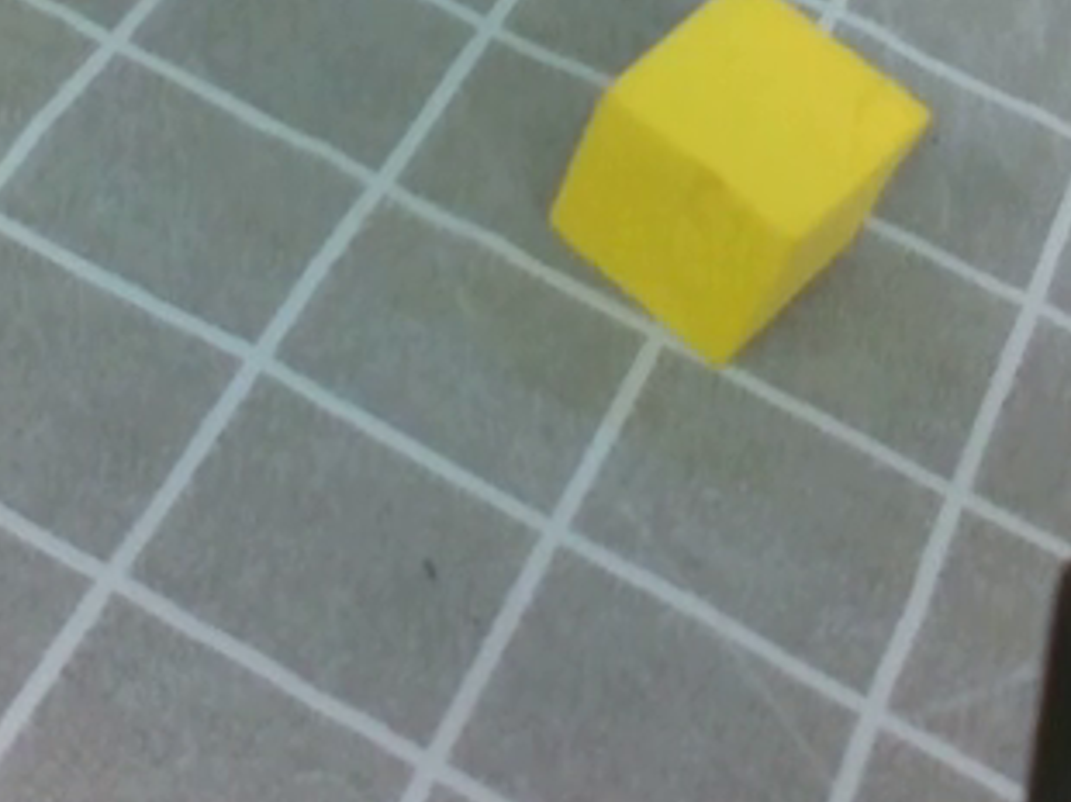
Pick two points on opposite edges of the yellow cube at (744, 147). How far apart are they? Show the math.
Actual size ≈ 4.9 cm
Edges: (622, 290), (834, 43)
Apparent size = √((834 − 622)² + (290 − 43)²) = 326 px
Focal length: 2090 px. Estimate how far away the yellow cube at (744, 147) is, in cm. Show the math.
Depth = focal length × actual size ÷ apparent size = 2090 × 4.9 ÷ 326 = 31.4 cm
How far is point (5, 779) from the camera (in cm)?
26.1
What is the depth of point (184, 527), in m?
0.285
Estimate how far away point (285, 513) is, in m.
0.289
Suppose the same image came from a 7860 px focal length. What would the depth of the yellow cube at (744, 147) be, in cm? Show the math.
Depth = focal length × actual size ÷ apparent size = 7860 × 4.9 ÷ 326 = 118.1 cm
